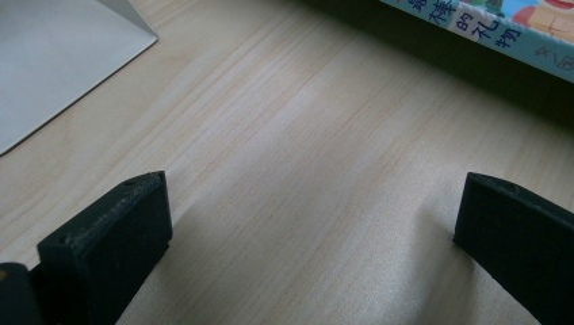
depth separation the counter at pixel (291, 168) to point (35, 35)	30 millimetres
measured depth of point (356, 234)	95 millimetres
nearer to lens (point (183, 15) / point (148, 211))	Point (148, 211)
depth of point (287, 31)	138 millimetres
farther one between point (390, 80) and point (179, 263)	Point (390, 80)
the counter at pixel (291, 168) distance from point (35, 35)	137 millimetres
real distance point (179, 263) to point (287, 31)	110 millimetres
